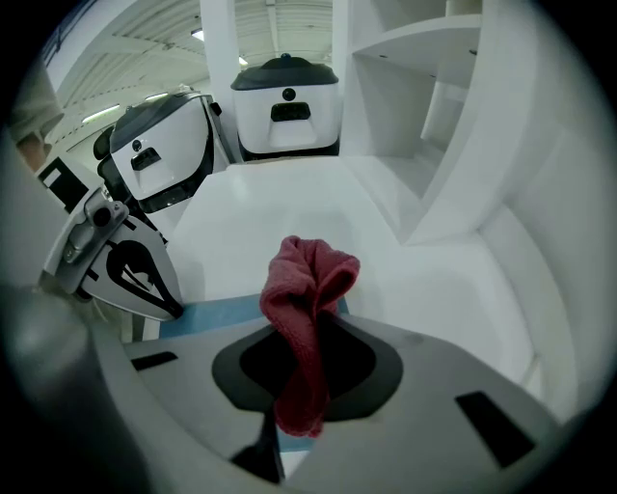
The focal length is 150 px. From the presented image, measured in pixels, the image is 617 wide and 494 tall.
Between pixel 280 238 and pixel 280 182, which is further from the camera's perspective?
pixel 280 182

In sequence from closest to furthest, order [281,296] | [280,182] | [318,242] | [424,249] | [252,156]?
1. [281,296]
2. [318,242]
3. [424,249]
4. [280,182]
5. [252,156]

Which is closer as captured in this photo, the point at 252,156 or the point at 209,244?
the point at 209,244

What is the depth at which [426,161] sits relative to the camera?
0.298 metres

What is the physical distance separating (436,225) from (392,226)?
6.0cm

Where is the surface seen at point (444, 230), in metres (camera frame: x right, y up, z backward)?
(0.193, 0.020, -0.167)

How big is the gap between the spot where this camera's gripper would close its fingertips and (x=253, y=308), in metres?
0.058

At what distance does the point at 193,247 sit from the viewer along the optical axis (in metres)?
0.183

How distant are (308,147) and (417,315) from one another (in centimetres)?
74.0

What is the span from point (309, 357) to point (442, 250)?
232 mm

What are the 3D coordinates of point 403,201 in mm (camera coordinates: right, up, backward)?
(155, 72, -217)

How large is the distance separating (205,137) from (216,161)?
150 millimetres

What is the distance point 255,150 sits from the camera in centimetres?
59.8

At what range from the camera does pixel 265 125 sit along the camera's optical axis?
514 mm

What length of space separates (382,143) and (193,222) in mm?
449

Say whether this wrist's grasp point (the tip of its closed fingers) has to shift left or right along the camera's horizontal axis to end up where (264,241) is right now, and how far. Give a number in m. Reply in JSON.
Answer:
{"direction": "left", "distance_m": 0.056}

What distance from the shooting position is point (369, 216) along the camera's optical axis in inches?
8.46

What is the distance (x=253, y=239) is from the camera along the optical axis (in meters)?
0.190

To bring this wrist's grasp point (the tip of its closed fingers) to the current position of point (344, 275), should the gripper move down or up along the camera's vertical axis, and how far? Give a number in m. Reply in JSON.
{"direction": "up", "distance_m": 0.031}

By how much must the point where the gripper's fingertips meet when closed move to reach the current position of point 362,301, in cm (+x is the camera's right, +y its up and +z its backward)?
(6.0, -0.7, -3.5)

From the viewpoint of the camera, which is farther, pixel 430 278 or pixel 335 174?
pixel 335 174

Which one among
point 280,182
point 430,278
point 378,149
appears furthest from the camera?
point 378,149

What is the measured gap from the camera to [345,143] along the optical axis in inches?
12.02

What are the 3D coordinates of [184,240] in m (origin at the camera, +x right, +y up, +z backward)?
(-0.205, 0.005, -0.191)

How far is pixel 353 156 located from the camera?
32.5cm

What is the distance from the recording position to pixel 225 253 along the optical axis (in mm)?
177

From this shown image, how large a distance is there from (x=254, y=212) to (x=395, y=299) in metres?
0.230
